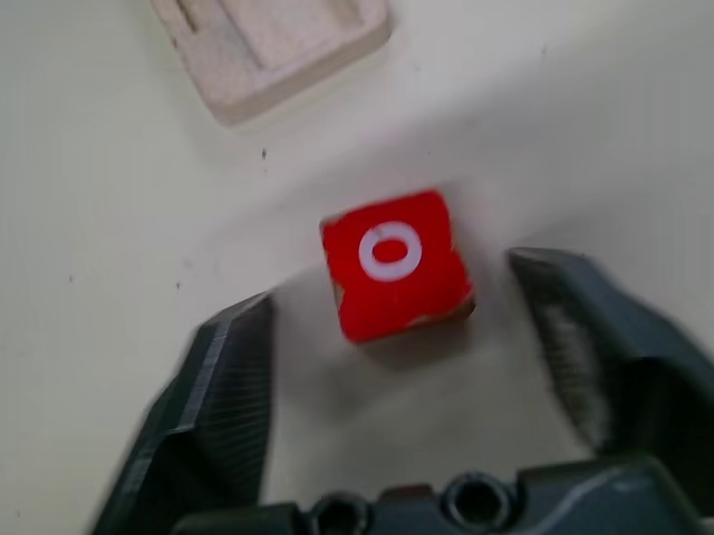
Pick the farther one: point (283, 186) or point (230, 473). That would be point (283, 186).
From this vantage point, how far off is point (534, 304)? Maybe 8.7 centimetres.
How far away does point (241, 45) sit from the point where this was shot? Roughly 11.8 centimetres.
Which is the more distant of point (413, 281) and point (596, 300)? Point (413, 281).
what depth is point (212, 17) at It's about 11.9 centimetres away.
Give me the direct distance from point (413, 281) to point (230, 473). Close to 5.0 centimetres.
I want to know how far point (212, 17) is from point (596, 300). I'd say 11.7 centimetres.
